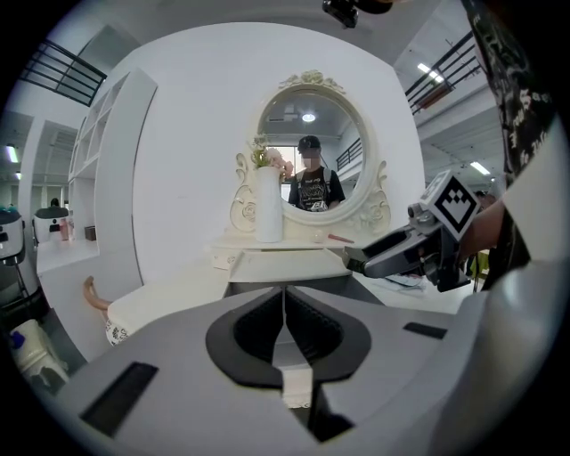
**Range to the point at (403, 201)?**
Somewhere near 505 millimeters.

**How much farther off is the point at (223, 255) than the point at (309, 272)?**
The gap is 145 millimeters.

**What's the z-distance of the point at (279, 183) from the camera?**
Maybe 423 millimeters.

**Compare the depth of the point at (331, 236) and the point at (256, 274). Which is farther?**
The point at (331, 236) is further away.

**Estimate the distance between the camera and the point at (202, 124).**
Roughly 476 millimeters.

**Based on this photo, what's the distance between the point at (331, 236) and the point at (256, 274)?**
342 millimeters

